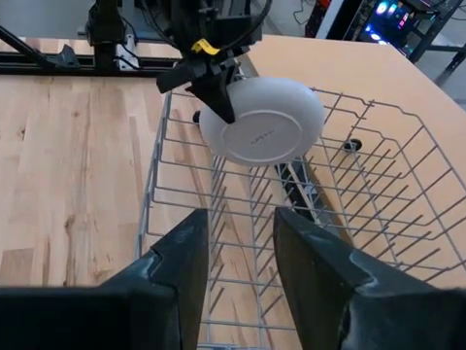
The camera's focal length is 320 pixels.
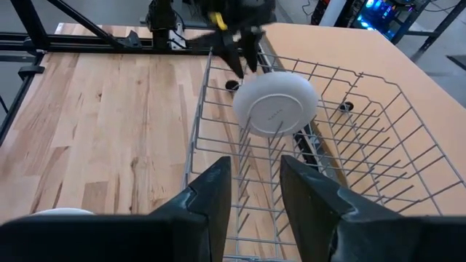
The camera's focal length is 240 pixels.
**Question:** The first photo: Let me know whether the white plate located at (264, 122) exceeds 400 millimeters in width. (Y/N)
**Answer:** N

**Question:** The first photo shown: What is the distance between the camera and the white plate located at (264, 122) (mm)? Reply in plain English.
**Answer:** The depth is 462 millimeters.

